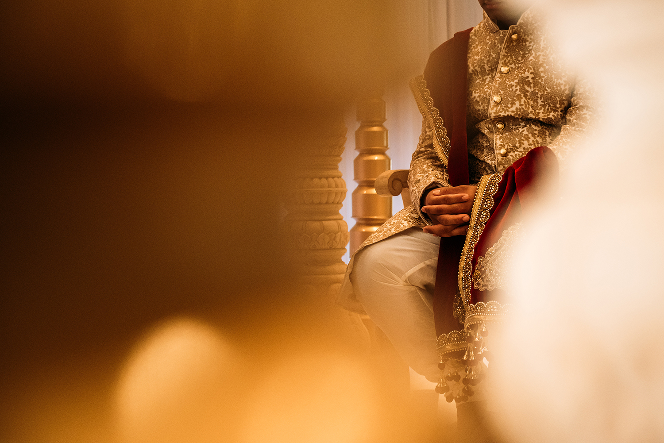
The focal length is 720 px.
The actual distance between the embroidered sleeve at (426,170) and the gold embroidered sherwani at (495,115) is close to 0.23 m.
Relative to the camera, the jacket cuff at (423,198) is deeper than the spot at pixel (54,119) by 0.53 m.
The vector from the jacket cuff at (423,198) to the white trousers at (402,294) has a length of 0.26 m.
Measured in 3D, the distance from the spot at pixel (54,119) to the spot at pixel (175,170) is 0.24 m.
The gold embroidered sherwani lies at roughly 1.87 m from the camera.
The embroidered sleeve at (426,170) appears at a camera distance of 1.95 m.
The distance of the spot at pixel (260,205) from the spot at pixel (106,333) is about 0.41 m.
